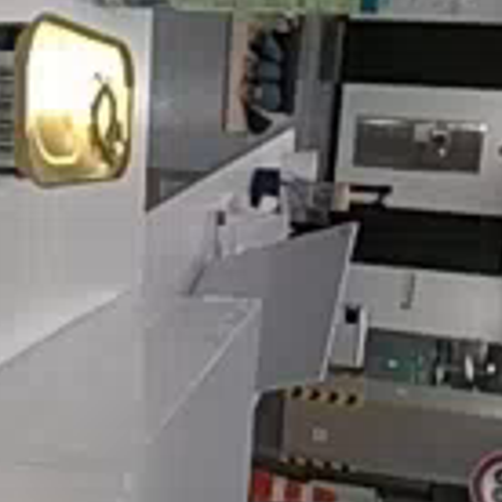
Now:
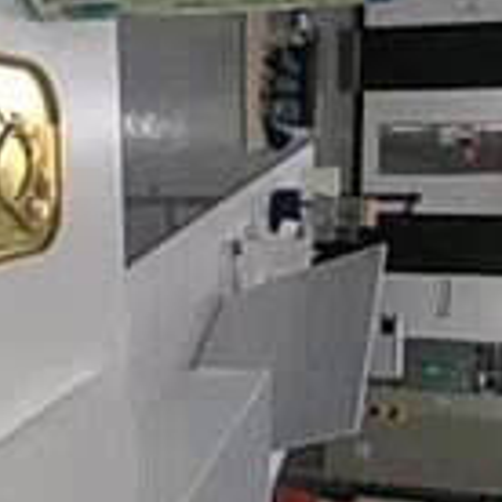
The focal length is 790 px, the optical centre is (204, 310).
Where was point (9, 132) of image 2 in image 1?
[104, 90]
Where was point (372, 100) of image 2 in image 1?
[351, 92]
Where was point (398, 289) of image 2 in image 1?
[363, 279]
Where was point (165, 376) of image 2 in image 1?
[176, 300]
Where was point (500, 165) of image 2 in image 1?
[471, 165]
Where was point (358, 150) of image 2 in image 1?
[334, 140]
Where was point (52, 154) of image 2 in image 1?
[126, 109]
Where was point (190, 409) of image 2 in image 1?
[200, 320]
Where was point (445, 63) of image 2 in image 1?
[425, 60]
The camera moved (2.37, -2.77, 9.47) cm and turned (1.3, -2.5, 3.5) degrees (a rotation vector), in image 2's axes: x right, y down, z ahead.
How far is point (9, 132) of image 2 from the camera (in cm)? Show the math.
In image 1: (104, 90)
Lens distortion: small
Corrected for the turn = (104, 90) rotated by (-1.3, 2.5, -3.5) degrees = (127, 116)
Parallax in x = 127 − 9 = 118 px
Pixels from centre = 127 − 204 = -77 px
Depth = (focal length × move right − pixels from centre × move ahead) / parallax = (790 × 2.37 − (-77) × 9.47) / 118 = (1872.3 − (-729.19)) / 118 = 2601.49 / 118 = 22.0 cm
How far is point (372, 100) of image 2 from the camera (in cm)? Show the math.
In image 1: (351, 92)
Lens distortion: small
Corrected for the turn = (351, 92) rotated by (-1.3, 2.5, -3.5) degrees = (373, 100)
Parallax in x = 373 − 372 = 1 px, too small to triangulate
Depth by eye ≈ 1047.5 cm
